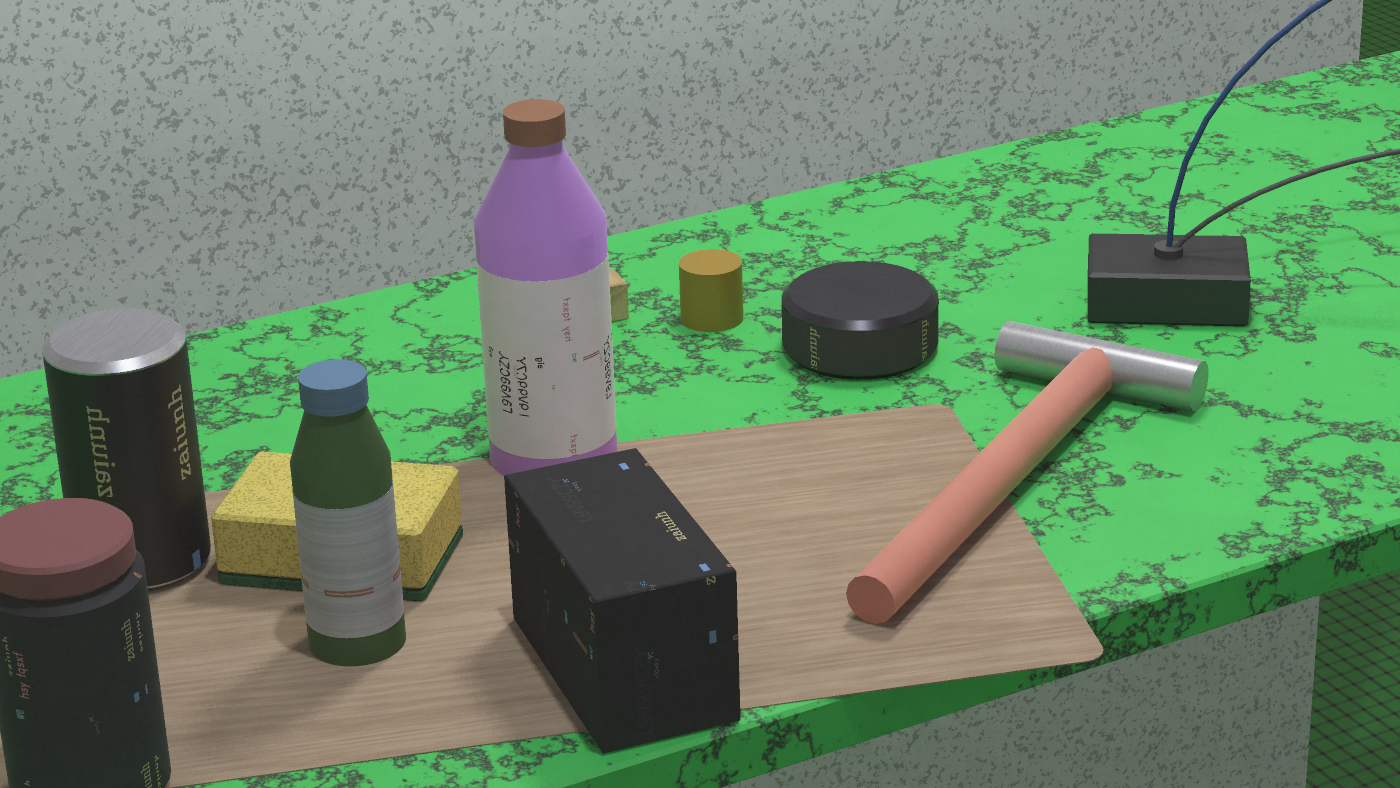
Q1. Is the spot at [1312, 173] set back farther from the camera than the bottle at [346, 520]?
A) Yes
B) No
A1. A

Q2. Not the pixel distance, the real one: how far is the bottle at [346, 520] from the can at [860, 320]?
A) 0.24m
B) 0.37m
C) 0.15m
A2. B

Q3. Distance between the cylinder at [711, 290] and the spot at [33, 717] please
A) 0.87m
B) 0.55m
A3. B

